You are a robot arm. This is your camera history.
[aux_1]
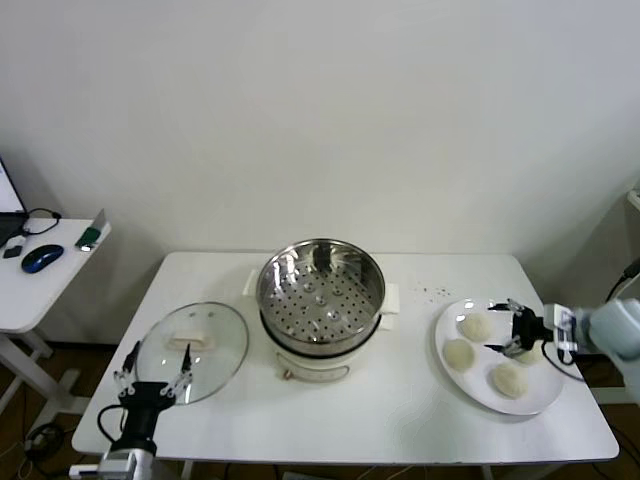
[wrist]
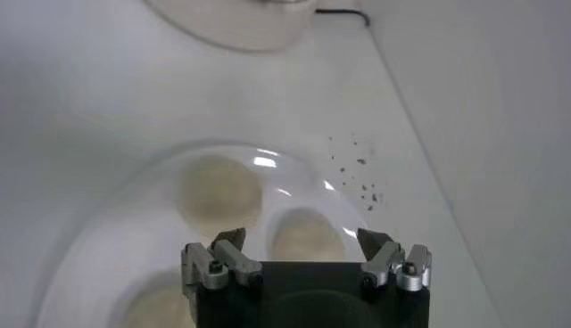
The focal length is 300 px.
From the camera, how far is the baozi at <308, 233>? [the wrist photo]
about 32.9 cm
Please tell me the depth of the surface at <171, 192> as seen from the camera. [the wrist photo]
about 27.8 cm
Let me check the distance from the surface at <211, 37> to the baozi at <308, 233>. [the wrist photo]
about 27.7 cm
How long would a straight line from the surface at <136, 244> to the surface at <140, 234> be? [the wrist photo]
about 0.9 cm
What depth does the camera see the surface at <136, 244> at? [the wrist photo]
about 25.0 cm
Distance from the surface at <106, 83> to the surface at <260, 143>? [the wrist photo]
about 17.9 cm
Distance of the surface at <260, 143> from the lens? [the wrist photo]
about 37.0 cm
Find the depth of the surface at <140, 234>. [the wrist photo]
about 25.5 cm
